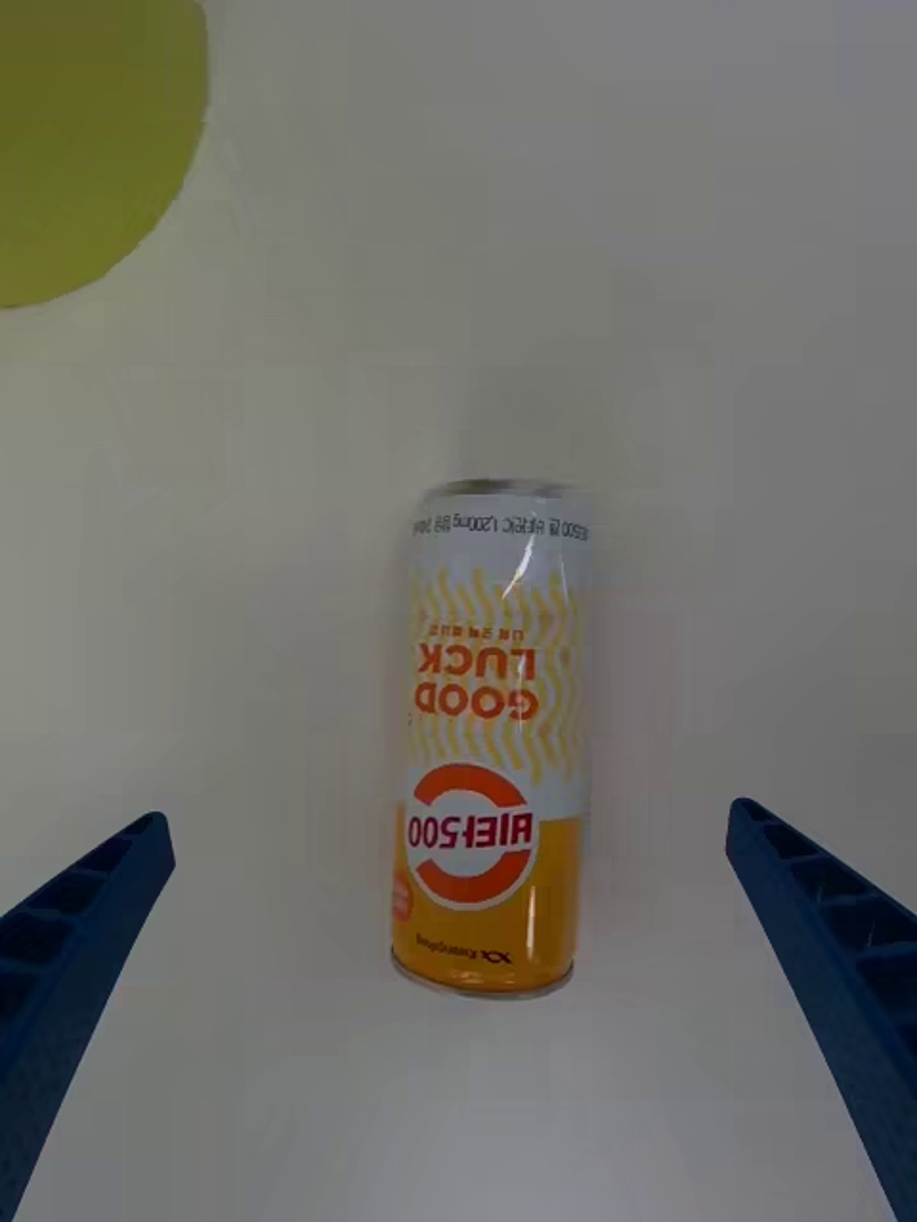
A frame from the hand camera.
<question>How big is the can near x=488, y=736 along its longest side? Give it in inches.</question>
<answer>5.2 inches</answer>
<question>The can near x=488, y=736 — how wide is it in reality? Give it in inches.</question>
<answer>1.9 inches</answer>
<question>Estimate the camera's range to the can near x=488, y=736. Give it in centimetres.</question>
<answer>19.2 centimetres</answer>
